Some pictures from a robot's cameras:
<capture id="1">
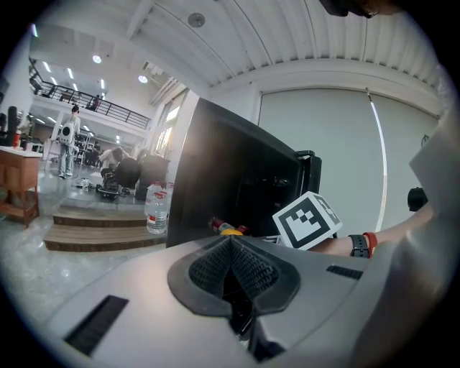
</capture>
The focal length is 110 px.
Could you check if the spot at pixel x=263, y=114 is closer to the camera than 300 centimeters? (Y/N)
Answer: Y.
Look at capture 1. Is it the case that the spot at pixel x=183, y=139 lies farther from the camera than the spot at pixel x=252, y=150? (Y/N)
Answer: Y.
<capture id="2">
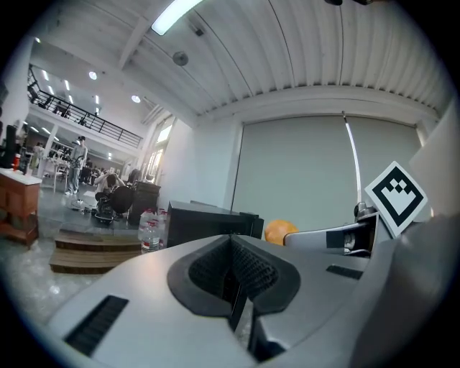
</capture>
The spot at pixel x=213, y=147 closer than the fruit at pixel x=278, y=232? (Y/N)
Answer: N.
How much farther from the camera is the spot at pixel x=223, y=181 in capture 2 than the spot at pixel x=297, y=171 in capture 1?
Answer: 140.8 centimeters.
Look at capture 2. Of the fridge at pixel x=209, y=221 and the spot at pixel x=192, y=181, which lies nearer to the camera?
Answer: The fridge at pixel x=209, y=221.
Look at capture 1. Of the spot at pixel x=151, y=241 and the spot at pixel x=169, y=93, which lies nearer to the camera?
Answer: The spot at pixel x=151, y=241.
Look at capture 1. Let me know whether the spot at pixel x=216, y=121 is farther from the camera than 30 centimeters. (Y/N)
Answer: N.
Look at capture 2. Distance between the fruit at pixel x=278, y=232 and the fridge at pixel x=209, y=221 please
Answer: ~34.2 centimeters.
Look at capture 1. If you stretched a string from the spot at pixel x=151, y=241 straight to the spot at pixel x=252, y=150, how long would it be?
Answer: ~158.8 centimeters.
